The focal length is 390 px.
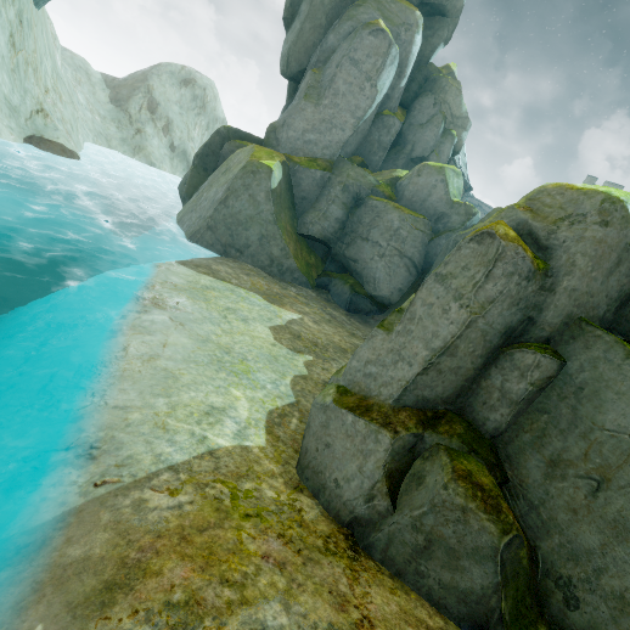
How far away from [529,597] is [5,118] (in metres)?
30.9

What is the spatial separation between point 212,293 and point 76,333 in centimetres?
505

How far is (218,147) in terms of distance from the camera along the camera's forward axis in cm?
2552

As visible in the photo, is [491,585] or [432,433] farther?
[432,433]

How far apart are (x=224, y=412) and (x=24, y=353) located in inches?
172

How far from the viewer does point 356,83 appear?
2147cm

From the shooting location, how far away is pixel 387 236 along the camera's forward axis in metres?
19.6

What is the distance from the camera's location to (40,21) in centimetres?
2652

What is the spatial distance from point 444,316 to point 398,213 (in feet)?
49.4

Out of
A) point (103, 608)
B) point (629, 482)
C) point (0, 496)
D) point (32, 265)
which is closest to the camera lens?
point (103, 608)

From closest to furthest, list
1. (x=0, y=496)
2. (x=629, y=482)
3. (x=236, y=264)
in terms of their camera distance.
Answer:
(x=629, y=482)
(x=0, y=496)
(x=236, y=264)

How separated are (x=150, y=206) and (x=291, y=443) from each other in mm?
43850

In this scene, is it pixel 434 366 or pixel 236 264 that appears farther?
pixel 236 264

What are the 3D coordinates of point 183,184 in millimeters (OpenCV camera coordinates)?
(-8927, -8835, 26547)

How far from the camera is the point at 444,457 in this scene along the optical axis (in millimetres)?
5050

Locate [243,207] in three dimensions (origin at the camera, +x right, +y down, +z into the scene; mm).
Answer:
(-3533, -5339, 19455)

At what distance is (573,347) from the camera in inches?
205

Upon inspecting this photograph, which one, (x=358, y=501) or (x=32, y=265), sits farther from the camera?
(x=32, y=265)

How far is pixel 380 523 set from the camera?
5122 mm

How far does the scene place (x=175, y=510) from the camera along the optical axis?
4715 mm

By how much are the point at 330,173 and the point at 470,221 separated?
7.93m

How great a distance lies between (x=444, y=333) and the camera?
17.9 feet

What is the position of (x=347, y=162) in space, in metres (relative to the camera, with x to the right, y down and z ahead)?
(1.80, -8.49, 21.80)
